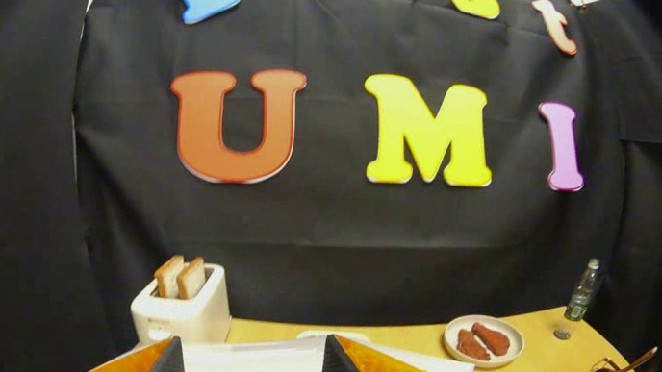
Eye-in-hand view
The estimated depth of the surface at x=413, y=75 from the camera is 74.3 cm.
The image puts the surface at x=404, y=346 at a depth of 56.0 cm.
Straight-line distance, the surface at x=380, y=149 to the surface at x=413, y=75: 24.9 cm.
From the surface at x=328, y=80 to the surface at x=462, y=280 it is 69.3 cm.
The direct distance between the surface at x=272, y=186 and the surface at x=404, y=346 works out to 50.9 cm.
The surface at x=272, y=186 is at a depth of 70.9 cm.
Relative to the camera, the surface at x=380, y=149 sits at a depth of 74.3 cm.
